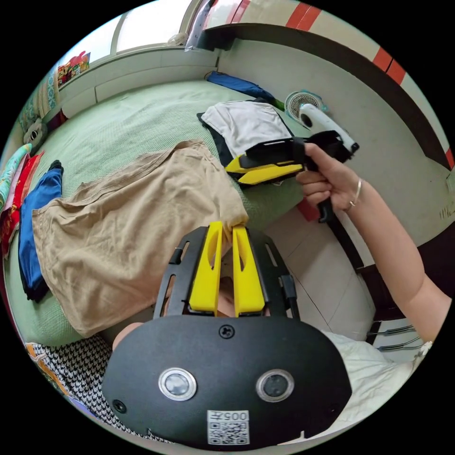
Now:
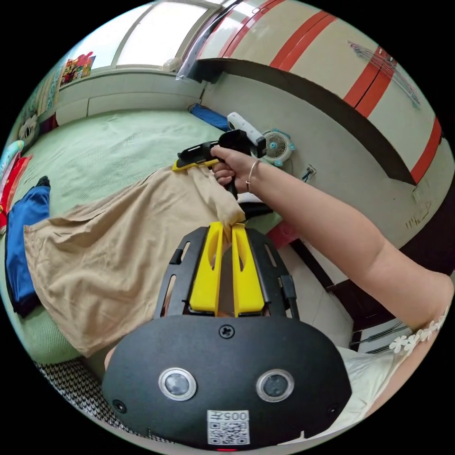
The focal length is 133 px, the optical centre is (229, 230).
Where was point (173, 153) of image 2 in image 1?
[192, 115]
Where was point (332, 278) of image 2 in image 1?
[363, 259]
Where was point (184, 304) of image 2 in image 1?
on the gripper
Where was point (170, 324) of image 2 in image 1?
on the gripper
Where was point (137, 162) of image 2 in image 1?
[153, 128]
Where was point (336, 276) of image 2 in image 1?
[368, 257]
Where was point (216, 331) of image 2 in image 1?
on the gripper
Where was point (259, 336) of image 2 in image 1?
on the gripper
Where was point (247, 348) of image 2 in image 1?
on the gripper
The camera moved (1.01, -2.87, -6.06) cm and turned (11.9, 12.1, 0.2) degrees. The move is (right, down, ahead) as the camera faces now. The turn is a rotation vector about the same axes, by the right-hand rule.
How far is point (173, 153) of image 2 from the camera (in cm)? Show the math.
In image 1: (192, 115)
Lens distortion: too large to triangulate
Depth by eye ≈ 53.7 cm
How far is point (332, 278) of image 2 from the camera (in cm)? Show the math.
In image 1: (363, 259)
Lens distortion: too large to triangulate
Depth by eye ≈ 118.9 cm
